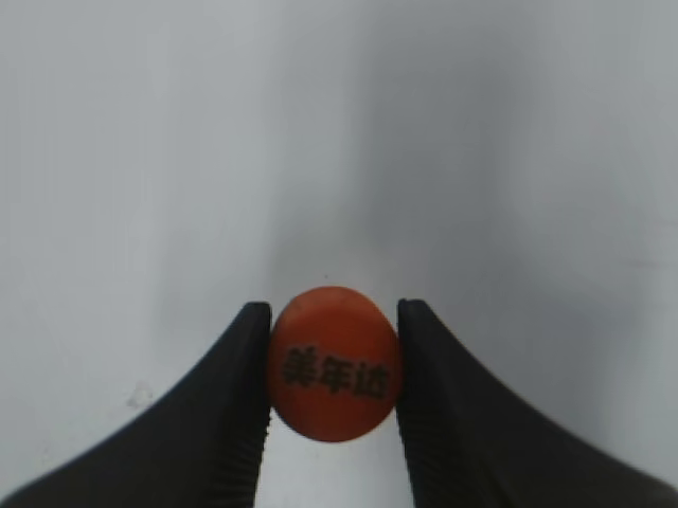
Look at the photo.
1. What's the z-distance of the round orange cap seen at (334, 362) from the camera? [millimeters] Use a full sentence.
The range from the camera to the round orange cap seen at (334, 362) is 97 mm.
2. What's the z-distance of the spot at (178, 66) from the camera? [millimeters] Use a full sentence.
The range from the camera to the spot at (178, 66) is 154 mm.
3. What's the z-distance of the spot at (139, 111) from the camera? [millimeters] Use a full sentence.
The range from the camera to the spot at (139, 111) is 155 mm.
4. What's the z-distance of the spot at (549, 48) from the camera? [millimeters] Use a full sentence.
The range from the camera to the spot at (549, 48) is 146 mm.
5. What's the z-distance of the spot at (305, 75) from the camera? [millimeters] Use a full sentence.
The range from the camera to the spot at (305, 75) is 151 mm.
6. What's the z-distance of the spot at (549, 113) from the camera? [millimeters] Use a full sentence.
The range from the camera to the spot at (549, 113) is 146 mm.
